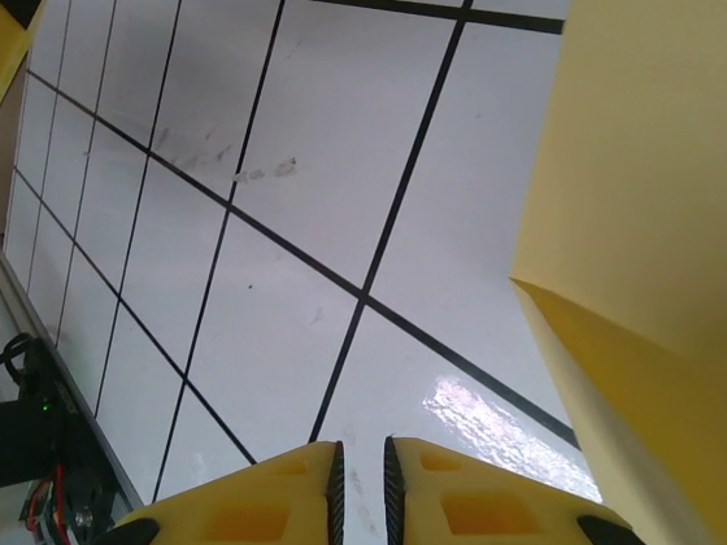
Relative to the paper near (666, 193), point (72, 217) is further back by 286 millimeters.
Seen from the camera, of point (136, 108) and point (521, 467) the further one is point (136, 108).
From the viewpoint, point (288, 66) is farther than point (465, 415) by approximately 62 millimeters.
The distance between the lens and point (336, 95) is 202 millimeters.
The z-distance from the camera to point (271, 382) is 228 millimeters.
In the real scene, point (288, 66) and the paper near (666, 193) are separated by 161 millimeters, point to point.
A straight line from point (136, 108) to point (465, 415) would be 287 millimeters long.
